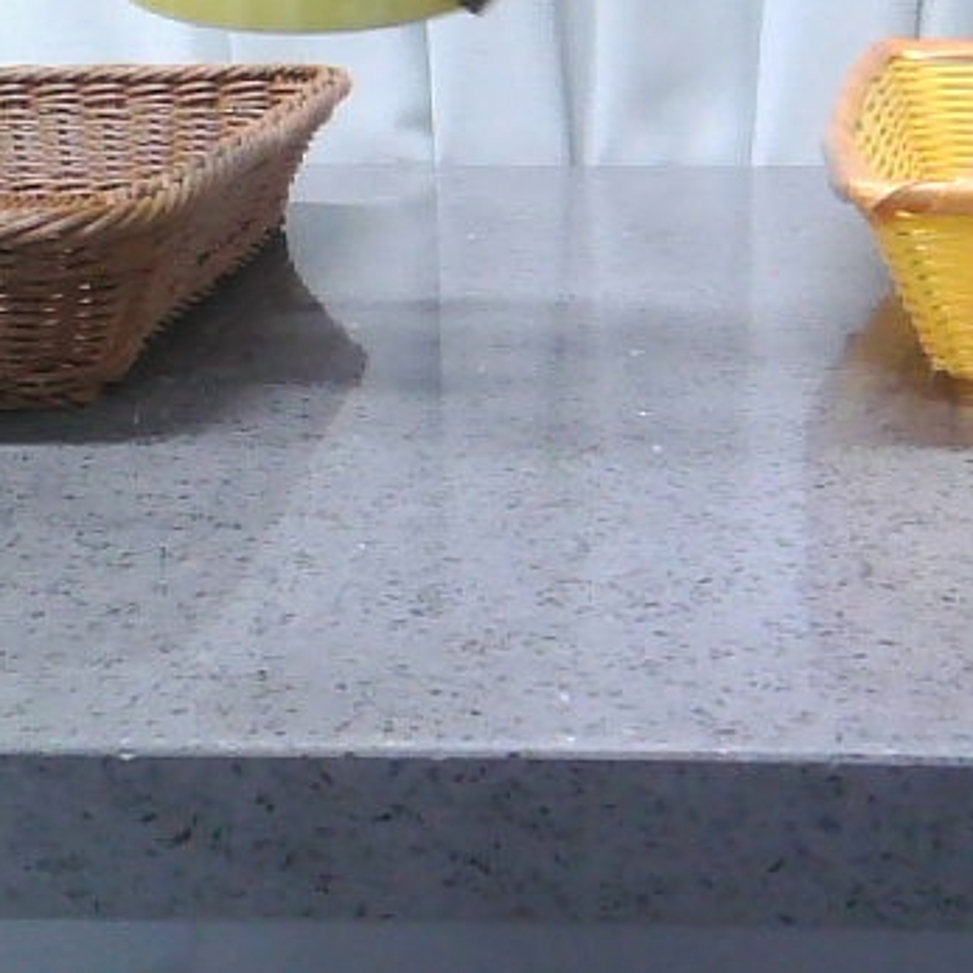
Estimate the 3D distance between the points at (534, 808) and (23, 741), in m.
0.095
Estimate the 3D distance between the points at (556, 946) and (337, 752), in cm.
7.2
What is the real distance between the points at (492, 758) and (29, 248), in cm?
20.5
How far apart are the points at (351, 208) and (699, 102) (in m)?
0.221
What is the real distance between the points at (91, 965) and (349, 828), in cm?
8.2
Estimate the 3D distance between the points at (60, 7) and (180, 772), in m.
0.715
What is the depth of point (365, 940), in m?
0.291
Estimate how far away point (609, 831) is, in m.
0.256
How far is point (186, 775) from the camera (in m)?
0.253
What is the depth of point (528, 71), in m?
0.811
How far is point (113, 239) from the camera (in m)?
0.368
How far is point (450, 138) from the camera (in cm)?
83.3
